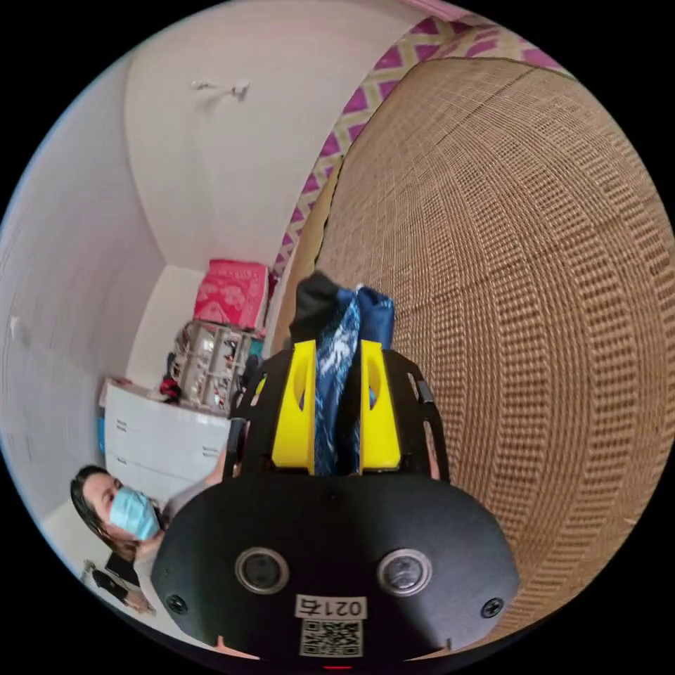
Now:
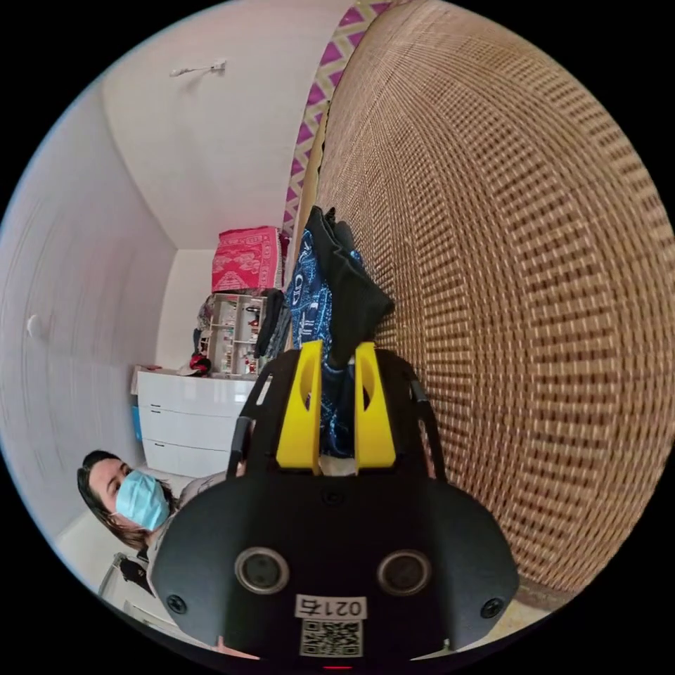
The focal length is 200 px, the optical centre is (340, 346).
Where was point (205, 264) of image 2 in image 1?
[191, 288]
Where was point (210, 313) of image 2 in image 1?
[187, 339]
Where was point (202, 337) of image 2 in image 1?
[176, 362]
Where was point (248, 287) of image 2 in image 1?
[229, 321]
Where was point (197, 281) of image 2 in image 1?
[180, 303]
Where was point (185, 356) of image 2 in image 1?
[156, 377]
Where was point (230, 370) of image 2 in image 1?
[199, 400]
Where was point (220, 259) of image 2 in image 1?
[206, 287]
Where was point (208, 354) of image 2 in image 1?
[179, 380]
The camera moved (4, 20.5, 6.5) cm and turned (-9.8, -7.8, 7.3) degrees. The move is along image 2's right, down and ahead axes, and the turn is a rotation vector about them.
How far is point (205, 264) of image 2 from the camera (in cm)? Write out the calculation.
Match in image 1: (191, 288)
Lens distortion: too large to triangulate
Depth ≈ 264.8 cm
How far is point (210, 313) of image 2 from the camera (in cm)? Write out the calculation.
Match in image 1: (187, 339)
Lens distortion: too large to triangulate
Depth ≈ 244.2 cm
